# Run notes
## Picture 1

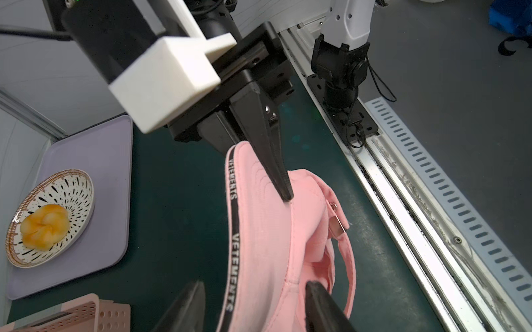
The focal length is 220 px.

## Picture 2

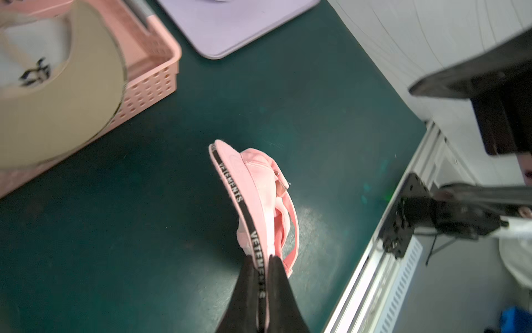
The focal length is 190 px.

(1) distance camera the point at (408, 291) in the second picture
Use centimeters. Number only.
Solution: 39.9
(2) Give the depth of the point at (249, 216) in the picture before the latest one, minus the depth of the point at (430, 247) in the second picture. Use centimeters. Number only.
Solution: -34.9
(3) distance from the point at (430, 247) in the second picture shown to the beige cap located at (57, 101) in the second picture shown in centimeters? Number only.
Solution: 71.1
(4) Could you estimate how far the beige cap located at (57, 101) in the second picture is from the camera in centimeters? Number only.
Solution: 18.2
